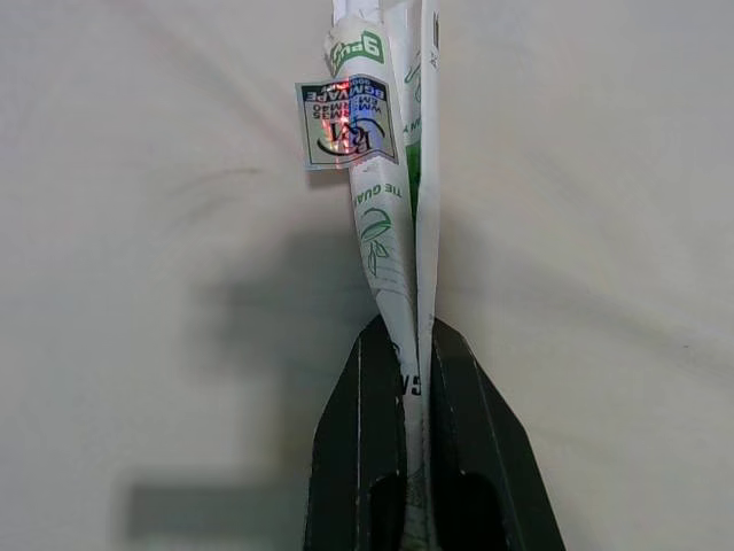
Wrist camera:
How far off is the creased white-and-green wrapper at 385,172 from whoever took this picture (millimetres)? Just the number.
98

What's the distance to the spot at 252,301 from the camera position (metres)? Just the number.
0.11

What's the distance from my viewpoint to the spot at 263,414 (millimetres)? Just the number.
101

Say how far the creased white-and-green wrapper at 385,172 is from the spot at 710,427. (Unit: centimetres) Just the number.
9

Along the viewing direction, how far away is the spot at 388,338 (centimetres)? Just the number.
8

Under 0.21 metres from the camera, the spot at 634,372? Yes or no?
Yes

